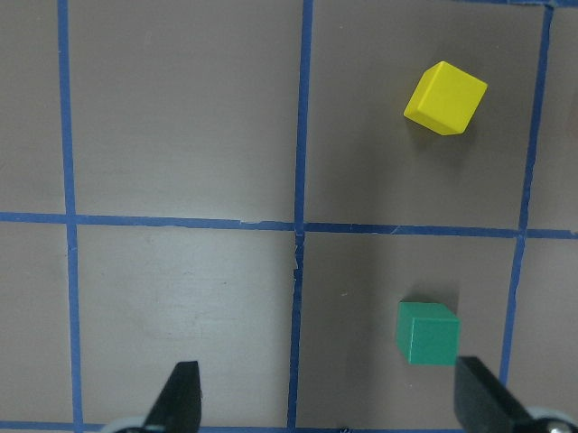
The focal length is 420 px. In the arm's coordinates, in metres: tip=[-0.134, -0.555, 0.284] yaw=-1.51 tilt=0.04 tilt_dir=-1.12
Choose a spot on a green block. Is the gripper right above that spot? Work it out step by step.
Green block: pixel (428, 328)
Going straight down, the gripper lands at: (295, 245)
Gap right in the picture ≈ 0.130 m
Gap up in the picture ≈ -0.080 m
Picture right, in the arm's axes = (cos(yaw), sin(yaw)) = (cos(-1.51), sin(-1.51)) = (0.061, -0.998)
Picture up, in the arm's axes = (-sin(yaw), cos(yaw)) = (0.998, 0.061)
Move = gap right × picture right + gap up × picture up = 0.130 × (0.061, -0.998) + (-0.080) × (0.998, 0.061) = (-0.072, -0.135) m
Target = tip + move = (-0.134, -0.555) + (-0.072, -0.135) = (-0.206, -0.690) m
Distance to move = √((-0.072)² + (-0.135)²) = 0.153 m
Lined up (within 0.02 m)? 0.153 ≥ 0.02, so no
